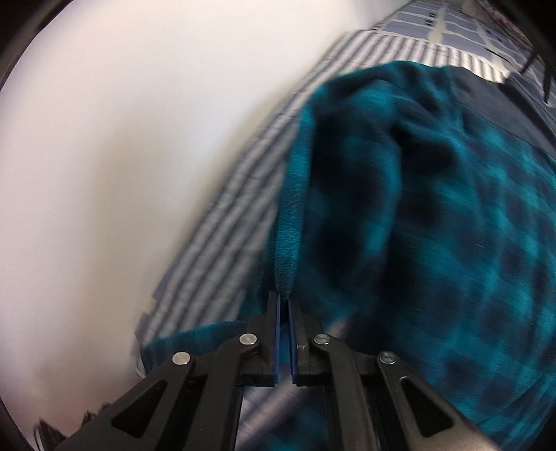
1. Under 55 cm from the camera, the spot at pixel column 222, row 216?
Yes.
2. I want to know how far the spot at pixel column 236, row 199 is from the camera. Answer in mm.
Approximately 245 mm.
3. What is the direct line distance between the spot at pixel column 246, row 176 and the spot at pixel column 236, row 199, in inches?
Approximately 1.2 in.
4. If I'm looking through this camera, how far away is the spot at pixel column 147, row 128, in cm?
Approximately 15.5 cm.
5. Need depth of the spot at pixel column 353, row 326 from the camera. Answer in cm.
Approximately 14.0 cm.
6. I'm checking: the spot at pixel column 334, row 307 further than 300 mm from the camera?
No.
